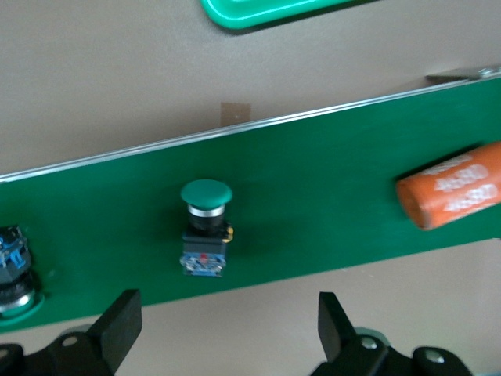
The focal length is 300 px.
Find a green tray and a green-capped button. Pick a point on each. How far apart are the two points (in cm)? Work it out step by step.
Green tray: at (230, 13), depth ≈ 24.4 cm
Green-capped button: at (206, 193), depth ≈ 23.9 cm
Gap in the image plane ≈ 14.7 cm
Depth gap = 24.4 − 23.9 = 0.5 cm
Distance = √(gap in the image plane² + depth gap²) = √(14.7² + 0.5²) = 14.7 cm
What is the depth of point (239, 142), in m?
0.237
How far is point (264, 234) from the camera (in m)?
0.268
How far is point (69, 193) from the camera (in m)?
0.244
